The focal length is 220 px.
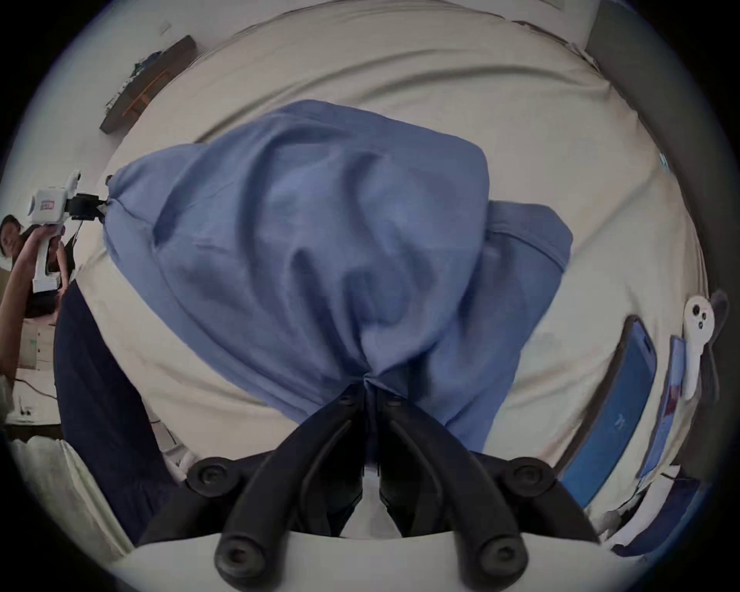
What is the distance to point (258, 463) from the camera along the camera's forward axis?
50mm

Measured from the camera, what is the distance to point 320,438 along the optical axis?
6.4 centimetres

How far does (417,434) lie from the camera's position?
6.6 centimetres

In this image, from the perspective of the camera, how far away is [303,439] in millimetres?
63

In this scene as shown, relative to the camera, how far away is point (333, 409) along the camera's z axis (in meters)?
0.084
